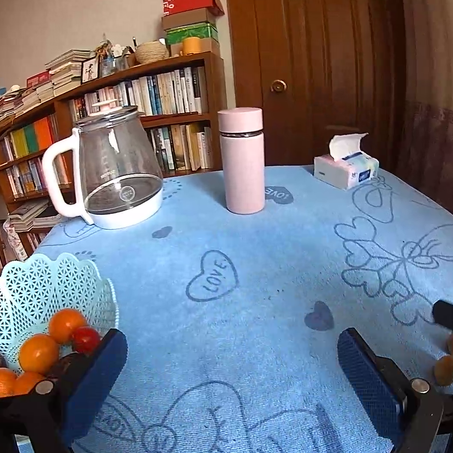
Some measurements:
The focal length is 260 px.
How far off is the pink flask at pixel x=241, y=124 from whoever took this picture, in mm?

327 mm.

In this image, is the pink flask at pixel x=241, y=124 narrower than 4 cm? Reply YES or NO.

NO.

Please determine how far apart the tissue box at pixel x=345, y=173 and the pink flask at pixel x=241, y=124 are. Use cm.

24.0 cm.

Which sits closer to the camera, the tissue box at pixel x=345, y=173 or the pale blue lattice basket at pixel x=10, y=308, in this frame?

The pale blue lattice basket.

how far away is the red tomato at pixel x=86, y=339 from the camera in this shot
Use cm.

19.3 cm.

